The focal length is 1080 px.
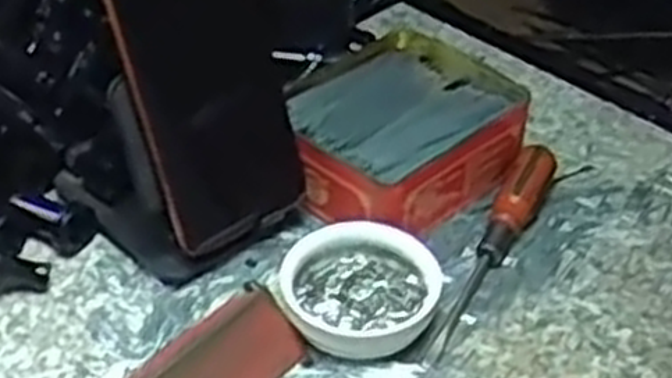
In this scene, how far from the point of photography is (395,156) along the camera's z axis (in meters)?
0.56

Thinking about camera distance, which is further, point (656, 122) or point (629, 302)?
point (656, 122)

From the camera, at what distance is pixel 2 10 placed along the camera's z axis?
2.075ft

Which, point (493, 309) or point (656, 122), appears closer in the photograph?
point (493, 309)

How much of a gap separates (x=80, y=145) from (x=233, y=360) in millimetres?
166

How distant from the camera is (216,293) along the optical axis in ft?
1.75

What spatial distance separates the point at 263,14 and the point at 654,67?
0.28 meters

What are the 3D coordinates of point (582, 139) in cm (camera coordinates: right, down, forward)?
(14.6, -2.9, 63.9)

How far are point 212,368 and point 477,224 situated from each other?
0.565 ft

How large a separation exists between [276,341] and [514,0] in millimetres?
418

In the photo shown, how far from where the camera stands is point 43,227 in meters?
0.56

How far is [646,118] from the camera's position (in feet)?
2.16

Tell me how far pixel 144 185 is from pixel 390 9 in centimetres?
29.8

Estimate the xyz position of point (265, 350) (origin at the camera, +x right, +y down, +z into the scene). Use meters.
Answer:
(-0.032, 0.073, 0.492)

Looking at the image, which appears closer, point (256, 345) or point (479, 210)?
point (256, 345)

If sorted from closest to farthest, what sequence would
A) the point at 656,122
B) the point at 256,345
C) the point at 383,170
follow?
the point at 256,345 → the point at 383,170 → the point at 656,122

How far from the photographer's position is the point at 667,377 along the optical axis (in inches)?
19.58

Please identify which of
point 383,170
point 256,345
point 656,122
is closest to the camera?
point 256,345

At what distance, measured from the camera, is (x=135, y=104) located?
1.628 ft

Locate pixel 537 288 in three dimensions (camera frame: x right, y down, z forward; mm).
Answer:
(100, 49, 539)

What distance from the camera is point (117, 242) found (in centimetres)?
55.2

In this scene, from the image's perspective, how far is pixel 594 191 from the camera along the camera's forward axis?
60.0 cm

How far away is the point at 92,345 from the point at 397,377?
14.1cm
